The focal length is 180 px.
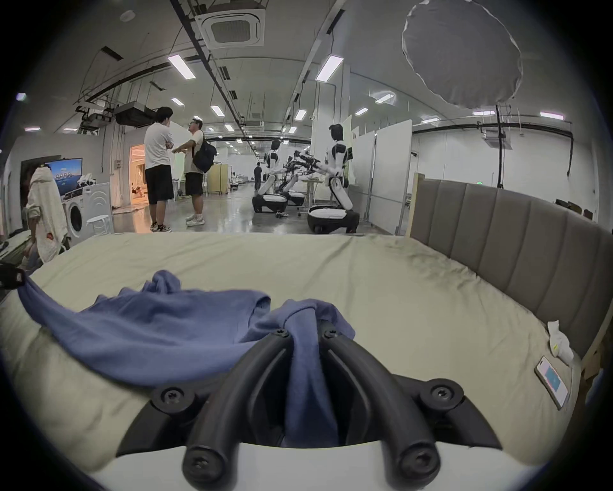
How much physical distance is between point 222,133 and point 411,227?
936.1 centimetres

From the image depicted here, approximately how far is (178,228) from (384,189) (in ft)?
11.01

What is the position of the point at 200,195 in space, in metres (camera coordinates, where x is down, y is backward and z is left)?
(-0.780, -2.478, 1.658)

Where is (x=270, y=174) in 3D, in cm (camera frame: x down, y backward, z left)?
(-147.4, -354.1, 74.1)

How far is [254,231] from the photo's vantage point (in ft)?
8.19

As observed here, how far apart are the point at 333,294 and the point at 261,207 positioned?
3.52 meters

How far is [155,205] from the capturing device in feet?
6.25

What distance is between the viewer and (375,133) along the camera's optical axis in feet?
9.12

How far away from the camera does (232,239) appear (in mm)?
703

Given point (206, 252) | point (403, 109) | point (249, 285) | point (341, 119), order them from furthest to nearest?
point (403, 109), point (341, 119), point (206, 252), point (249, 285)

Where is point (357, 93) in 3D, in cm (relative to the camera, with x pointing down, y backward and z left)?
(-634.5, -568.1, -212.5)

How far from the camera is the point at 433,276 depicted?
496 mm

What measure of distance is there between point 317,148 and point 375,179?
3.36 m

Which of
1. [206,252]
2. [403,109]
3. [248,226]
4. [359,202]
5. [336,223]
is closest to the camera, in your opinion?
[206,252]

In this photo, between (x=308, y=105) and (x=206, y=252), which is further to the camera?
(x=308, y=105)

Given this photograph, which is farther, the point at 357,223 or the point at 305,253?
the point at 357,223

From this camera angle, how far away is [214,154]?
2.36 metres

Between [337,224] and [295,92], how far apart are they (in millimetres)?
6494

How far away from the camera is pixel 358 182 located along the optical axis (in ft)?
11.73

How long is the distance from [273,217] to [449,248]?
10.309ft

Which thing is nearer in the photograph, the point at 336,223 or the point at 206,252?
the point at 206,252

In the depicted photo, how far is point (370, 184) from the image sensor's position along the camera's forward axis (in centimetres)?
311.6

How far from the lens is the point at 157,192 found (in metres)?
1.77
